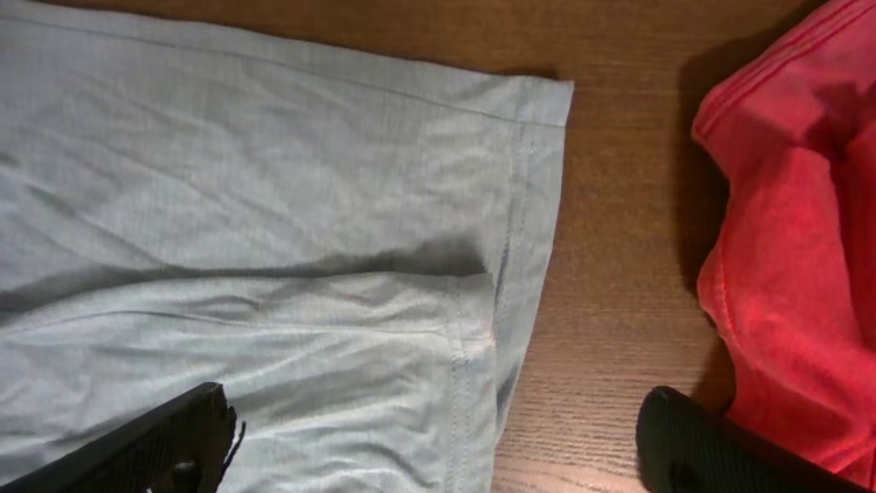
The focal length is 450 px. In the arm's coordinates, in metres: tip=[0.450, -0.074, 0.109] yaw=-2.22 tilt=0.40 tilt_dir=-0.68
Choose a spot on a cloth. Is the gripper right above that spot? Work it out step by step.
Cloth: at (783, 125)
Spot straight below the gripper: (431, 315)
Gap right in the image ≈ 0.144 m
Gap up in the image ≈ 0.082 m
Image right, in the arm's axes = (cos(yaw), sin(yaw)) = (cos(-2.22), sin(-2.22)) = (-0.605, -0.797)
Image up, in the arm's axes = (-sin(yaw), cos(yaw)) = (0.797, -0.605)
Move = gap right × image right + gap up × image up = 0.144 × (-0.605, -0.797) + 0.082 × (0.797, -0.605) = (-0.022, -0.164) m
New position = tip + move = (0.450, -0.074) + (-0.022, -0.164) = (0.428, -0.238) m
Length of the move = √((-0.022)² + (-0.164)²) = 0.165 m
Lined up (within 0.02 m)? 0.165 ≥ 0.02, so no
